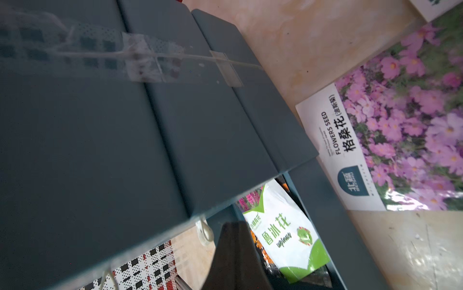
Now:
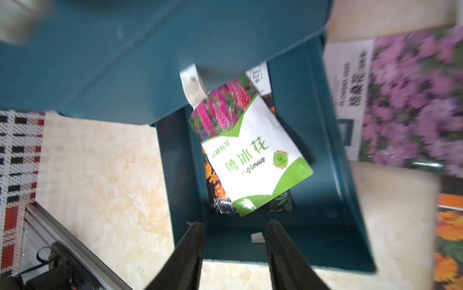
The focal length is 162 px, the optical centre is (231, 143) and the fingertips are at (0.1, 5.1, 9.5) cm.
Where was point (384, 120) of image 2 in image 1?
[389, 158]
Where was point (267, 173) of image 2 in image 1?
[297, 248]
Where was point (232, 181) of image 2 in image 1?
[272, 250]
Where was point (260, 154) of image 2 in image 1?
[285, 229]
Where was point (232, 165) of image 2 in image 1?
[267, 236]
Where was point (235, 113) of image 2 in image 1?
[256, 192]
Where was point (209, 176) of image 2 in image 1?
[255, 242]
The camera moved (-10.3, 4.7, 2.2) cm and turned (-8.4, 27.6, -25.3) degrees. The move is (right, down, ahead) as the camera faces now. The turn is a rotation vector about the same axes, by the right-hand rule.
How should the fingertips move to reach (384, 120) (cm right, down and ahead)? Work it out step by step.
In image 1: (389, 158)
Lens distortion: small
Corrected for the turn = (389, 158) rotated by (8.4, -27.6, 25.3) degrees = (269, 168)
Disparity in x = 269 - 384 = -115 px
Pixels from centre = 269 - 231 = 38 px
Depth = (focal length * move right - pixels from centre * move ahead) / disparity = (162 * (-10.3) - 38 * 2.2) / (-115) = (-1668.6 - 83.6) / (-115) = -1752.2 / (-115) = 15.2 cm
Right of the camera: about 14.3 cm
Down from the camera: about -2.0 cm
From the fingertips = (right, down, depth) - fingertips = (14.3, -2.0, 15.2) - (0.1, 5.1, 9.5) = (14.2, -7.1, 5.7) cm
Between the fingers? no
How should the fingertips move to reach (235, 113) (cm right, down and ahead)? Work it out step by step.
In image 1: (256, 192)
Lens distortion: small
Corrected for the turn = (256, 192) rotated by (8.4, -27.6, 25.3) degrees = (159, 158)
Disparity in x = 159 - 235 = -76 px
Pixels from centre = 159 - 231 = -72 px
Depth = (focal length * move right - pixels from centre * move ahead) / disparity = (162 * (-10.3) - (-72) * 2.2) / (-76) = (-1668.6 - (-158.4)) / (-76) = -1510.2 / (-76) = 19.9 cm
Right of the camera: about 0.4 cm
Down from the camera: about -3.4 cm
From the fingertips = (right, down, depth) - fingertips = (0.4, -3.4, 19.9) - (0.1, 5.1, 9.5) = (0.3, -8.5, 10.4) cm
Between the fingers? no
